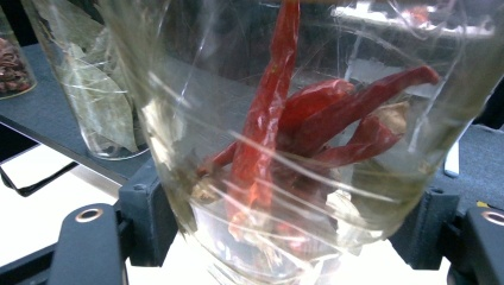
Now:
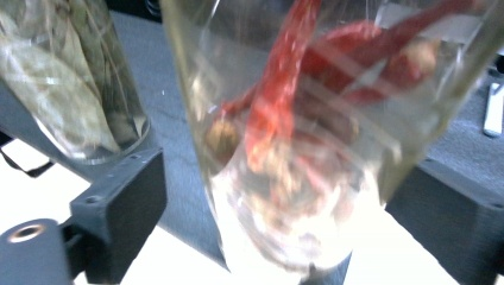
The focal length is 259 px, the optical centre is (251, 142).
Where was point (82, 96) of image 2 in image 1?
[118, 105]
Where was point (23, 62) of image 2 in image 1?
[83, 77]
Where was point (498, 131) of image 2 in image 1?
[456, 171]
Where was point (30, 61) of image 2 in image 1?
[88, 77]
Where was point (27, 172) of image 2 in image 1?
[20, 191]
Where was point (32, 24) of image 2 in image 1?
[96, 53]
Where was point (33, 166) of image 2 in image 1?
[25, 185]
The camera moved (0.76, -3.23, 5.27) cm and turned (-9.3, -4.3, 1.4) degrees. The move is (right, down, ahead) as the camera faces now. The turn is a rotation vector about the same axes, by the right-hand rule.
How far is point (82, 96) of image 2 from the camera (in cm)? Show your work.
In image 1: (118, 105)
Lens distortion: small
Corrected for the turn = (118, 105) rotated by (9.3, 4.3, -1.4) degrees = (136, 66)
Disparity in x = 136 - 82 = 54 px
Pixels from centre = 136 - 251 = -115 px
Depth = (focal length * move right - pixels from centre * move ahead) / disparity = (259 * 0.76 - (-115) * 5.27) / 54 = (196.84 - (-606.05)) / 54 = 802.89 / 54 = 14.9 cm
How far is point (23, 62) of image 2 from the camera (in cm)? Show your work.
In image 1: (83, 77)
Lens distortion: small
Corrected for the turn = (83, 77) rotated by (9.3, 4.3, -1.4) degrees = (99, 38)
Disparity in x = 99 - 23 = 76 px
Pixels from centre = 99 - 251 = -152 px
Depth = (focal length * move right - pixels from centre * move ahead) / disparity = (259 * 0.76 - (-152) * 5.27) / 76 = (196.84 - (-801.04)) / 76 = 997.88 / 76 = 13.1 cm
